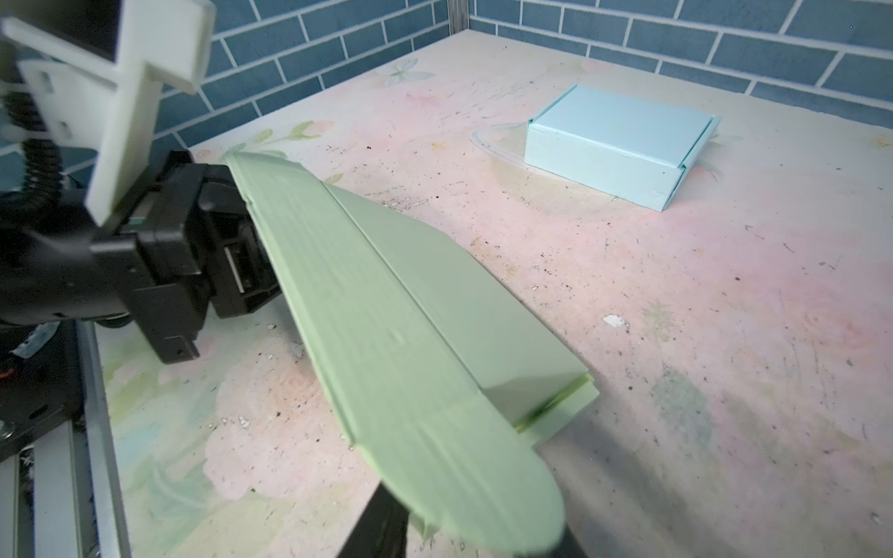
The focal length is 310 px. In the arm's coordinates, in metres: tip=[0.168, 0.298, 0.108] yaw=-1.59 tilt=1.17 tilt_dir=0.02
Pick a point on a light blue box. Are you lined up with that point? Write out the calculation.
Light blue box: pixel (621, 144)
Going straight down, the gripper lands at: (470, 517)
Error right in the picture ≈ 0.155 m
Error up in the picture ≈ 0.262 m
Picture right, in the arm's axes = (cos(yaw), sin(yaw)) = (cos(-1.59), sin(-1.59)) = (-0.019, -1.000)
Picture up, in the arm's axes = (-sin(yaw), cos(yaw)) = (1.000, -0.019)
Move = error right × picture right + error up × picture up = 0.155 × (-0.019, -1.000) + 0.262 × (1.000, -0.019) = (0.259, -0.160) m
Goal = tip + move = (0.168, 0.298) + (0.259, -0.160) = (0.427, 0.138) m
Length of the move = √(0.259² + (-0.160)²) = 0.304 m
Lined up (within 0.02 m)? 0.304 ≥ 0.02, so no
